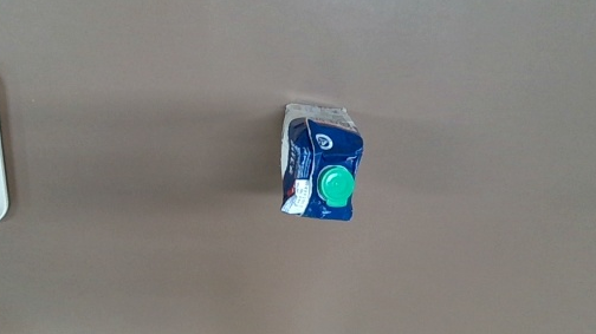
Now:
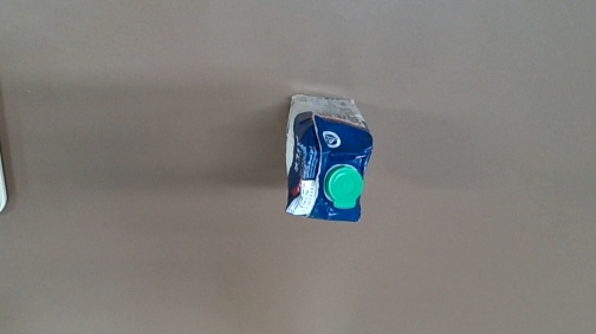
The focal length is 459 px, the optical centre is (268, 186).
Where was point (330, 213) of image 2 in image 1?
[323, 211]
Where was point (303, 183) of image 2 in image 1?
[297, 182]
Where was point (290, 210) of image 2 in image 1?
[285, 209]
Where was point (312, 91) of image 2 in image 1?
[306, 100]
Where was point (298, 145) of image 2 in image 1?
[292, 148]
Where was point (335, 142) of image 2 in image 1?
[327, 144]
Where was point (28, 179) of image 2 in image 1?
[30, 186]
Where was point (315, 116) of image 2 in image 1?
[308, 120]
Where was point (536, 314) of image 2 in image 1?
[525, 317]
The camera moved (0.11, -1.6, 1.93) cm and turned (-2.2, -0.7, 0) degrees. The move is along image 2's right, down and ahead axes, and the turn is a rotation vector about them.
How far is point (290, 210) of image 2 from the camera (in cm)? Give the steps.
Match in image 1: (285, 209)
Lens distortion: small
Without the rotation = (285, 209) rotated by (2.2, 0.7, 0) degrees = (291, 191)
Parallax in y = 191 - 210 = -19 px
Pixels from centre = 191 - 186 = 5 px
Depth = (focal length * move down - pixels from centre * move ahead) / parallax = (459 * (-1.6) - 5 * 1.93) / (-19) = (-734.4 - 9.65) / (-19) = -744.05 / (-19) = 39.2 cm
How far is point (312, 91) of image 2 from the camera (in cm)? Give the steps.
Match in image 1: (306, 100)
Lens distortion: small
Without the rotation = (306, 100) rotated by (2.2, 0.7, 0) degrees = (312, 82)
Parallax in y = 82 - 91 = -9 px, too small to triangulate
Depth ~ 55.3 cm
